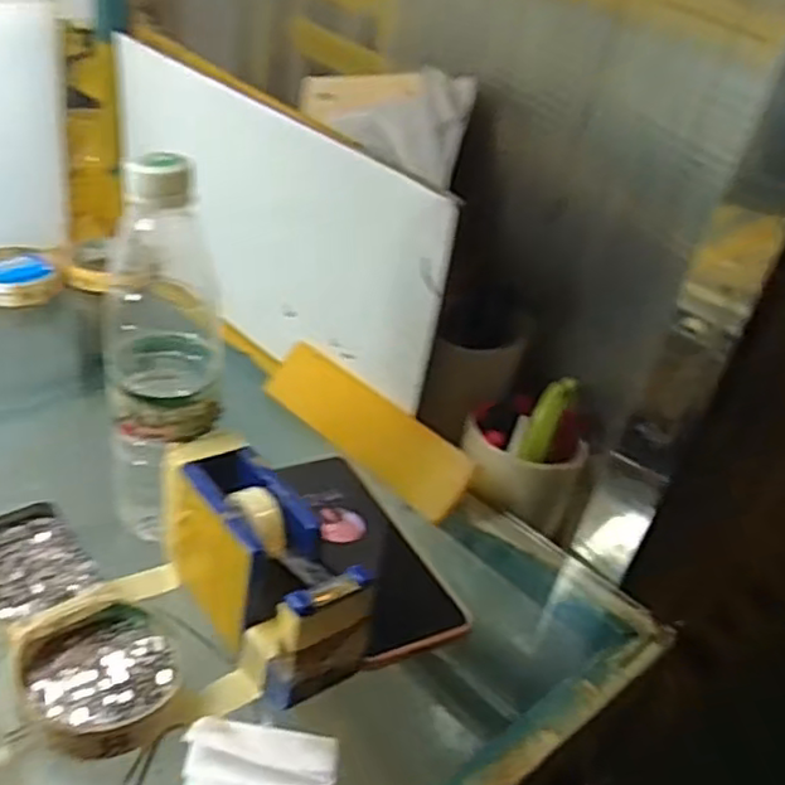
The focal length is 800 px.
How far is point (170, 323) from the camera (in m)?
0.41
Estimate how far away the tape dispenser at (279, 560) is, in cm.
42.1
